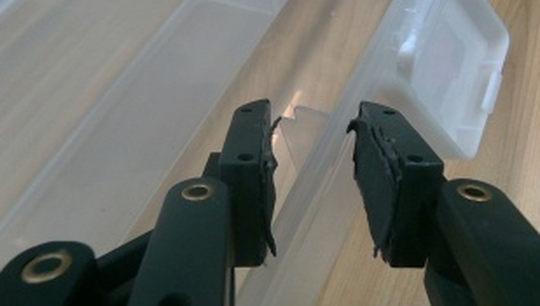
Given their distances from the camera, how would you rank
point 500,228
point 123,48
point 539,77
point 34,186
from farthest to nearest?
point 123,48
point 34,186
point 539,77
point 500,228

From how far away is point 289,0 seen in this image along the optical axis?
0.920 ft

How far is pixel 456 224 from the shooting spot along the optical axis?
0.211ft

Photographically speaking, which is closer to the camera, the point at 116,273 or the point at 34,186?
the point at 116,273

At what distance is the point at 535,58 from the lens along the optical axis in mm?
211

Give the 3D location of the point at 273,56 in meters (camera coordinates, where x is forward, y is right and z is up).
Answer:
(0.255, 0.003, 0.065)

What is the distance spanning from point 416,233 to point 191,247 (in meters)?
0.047

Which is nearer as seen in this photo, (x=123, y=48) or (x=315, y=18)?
(x=315, y=18)

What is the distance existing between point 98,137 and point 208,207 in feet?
0.660

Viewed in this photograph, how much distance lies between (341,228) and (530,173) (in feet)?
0.317

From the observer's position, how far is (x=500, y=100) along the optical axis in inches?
7.95

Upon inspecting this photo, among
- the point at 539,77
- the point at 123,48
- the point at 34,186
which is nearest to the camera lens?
the point at 539,77

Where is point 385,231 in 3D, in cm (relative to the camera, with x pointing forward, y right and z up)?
(8.3, 2.5, -1.7)

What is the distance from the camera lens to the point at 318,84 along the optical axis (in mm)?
235

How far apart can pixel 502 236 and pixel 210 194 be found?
5.2 cm

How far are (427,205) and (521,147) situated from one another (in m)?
0.147

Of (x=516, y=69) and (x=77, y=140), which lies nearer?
(x=516, y=69)

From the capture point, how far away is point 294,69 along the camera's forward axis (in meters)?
0.246

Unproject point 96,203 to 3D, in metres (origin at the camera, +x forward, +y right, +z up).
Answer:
(0.222, -0.098, -0.029)

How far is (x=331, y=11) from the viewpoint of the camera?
0.875 ft

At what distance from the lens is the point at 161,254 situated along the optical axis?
6.2cm

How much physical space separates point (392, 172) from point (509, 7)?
22.4 cm

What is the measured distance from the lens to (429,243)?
79 mm
